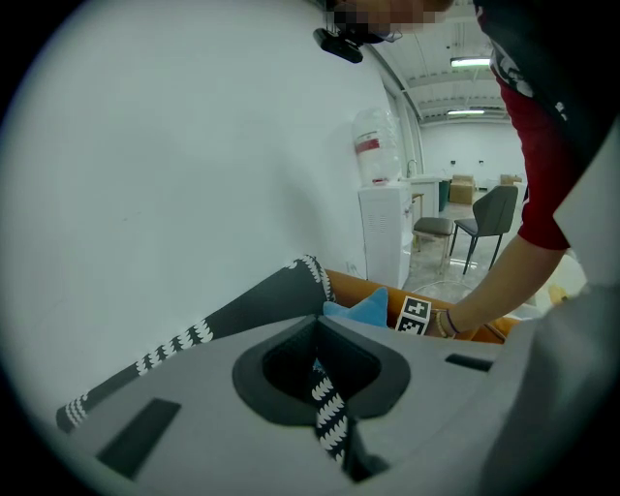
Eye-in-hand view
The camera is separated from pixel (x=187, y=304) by 34.2 cm.
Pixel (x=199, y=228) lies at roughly 35.4 cm from the camera.
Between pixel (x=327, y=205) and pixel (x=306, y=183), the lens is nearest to pixel (x=306, y=183).
